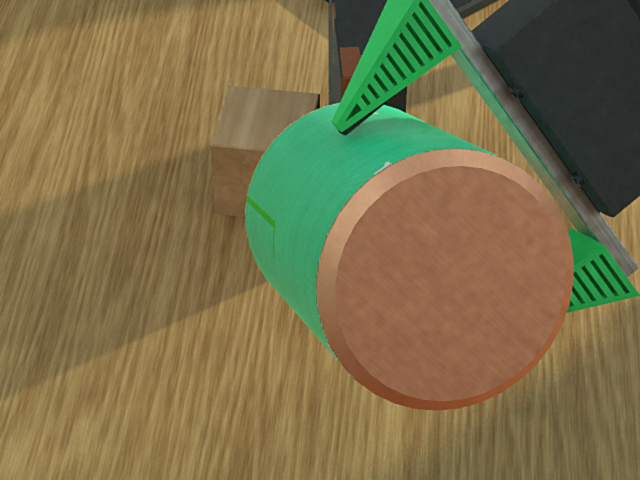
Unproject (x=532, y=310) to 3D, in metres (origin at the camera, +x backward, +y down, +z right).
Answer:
(-0.441, 0.020, 0.059)

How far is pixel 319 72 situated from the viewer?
76.5 centimetres

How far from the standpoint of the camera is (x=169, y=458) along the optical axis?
0.60m

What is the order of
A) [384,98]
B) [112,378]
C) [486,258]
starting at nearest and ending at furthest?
1. [486,258]
2. [384,98]
3. [112,378]

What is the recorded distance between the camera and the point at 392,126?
47.1 centimetres

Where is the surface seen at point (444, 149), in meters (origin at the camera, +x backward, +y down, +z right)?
(-0.430, -0.024, 0.034)

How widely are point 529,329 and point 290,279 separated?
0.234 feet

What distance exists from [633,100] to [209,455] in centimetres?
22.1

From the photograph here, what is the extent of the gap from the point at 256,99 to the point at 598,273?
232mm

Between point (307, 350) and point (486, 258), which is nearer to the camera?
point (486, 258)

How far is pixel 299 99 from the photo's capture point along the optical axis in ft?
2.25

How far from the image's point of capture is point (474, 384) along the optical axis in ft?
1.45

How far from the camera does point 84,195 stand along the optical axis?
0.70 m

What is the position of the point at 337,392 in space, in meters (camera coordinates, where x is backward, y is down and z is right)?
(-0.622, 0.060, 0.007)

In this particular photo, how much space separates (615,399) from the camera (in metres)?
0.62

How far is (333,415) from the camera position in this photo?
0.61 meters

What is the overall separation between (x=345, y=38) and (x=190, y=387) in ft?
0.51

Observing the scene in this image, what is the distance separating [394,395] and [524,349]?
39mm

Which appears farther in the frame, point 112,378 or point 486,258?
point 112,378

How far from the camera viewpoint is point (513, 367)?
17.45 inches

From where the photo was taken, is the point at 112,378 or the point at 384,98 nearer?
the point at 384,98

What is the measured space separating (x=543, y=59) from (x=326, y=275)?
98 mm

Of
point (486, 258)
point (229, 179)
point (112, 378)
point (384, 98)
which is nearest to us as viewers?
point (486, 258)
